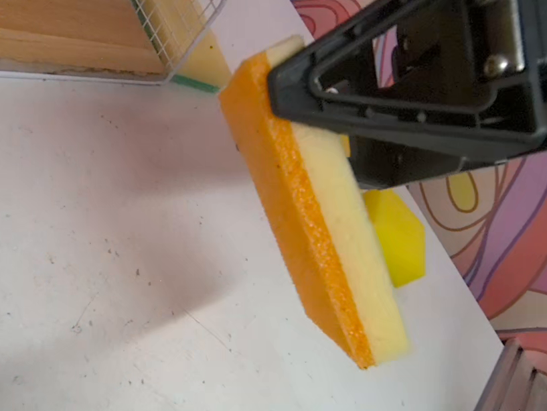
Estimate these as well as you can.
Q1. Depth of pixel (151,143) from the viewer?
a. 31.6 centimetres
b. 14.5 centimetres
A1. a.

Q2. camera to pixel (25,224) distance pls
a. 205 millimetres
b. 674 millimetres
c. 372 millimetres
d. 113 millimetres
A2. a.

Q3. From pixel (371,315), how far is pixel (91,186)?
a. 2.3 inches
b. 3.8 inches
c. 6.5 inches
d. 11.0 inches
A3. c.

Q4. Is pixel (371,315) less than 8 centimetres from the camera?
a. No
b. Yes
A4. a.

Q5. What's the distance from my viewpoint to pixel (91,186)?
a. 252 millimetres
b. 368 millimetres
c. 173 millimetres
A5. a.

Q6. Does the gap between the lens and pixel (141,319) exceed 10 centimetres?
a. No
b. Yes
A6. b.

